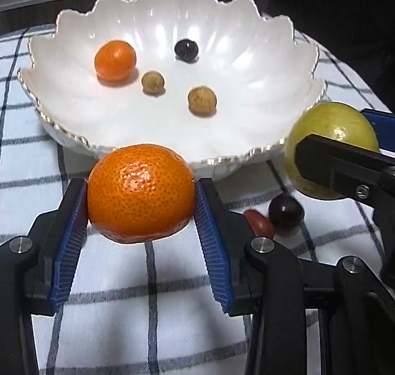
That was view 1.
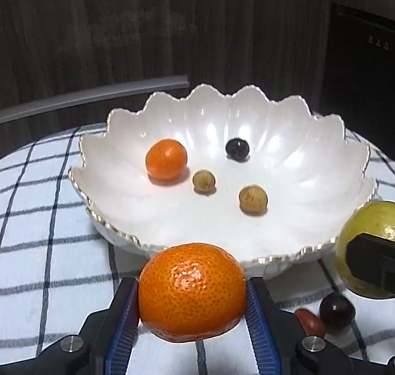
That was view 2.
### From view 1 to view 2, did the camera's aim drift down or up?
up

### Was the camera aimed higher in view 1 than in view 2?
no

